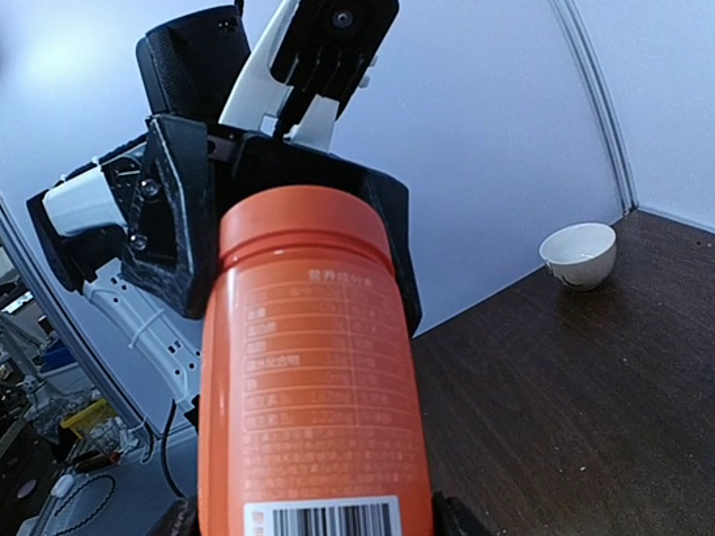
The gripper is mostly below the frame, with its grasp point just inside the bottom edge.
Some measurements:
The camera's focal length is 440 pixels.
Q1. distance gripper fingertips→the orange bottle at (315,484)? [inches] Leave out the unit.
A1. 1.2

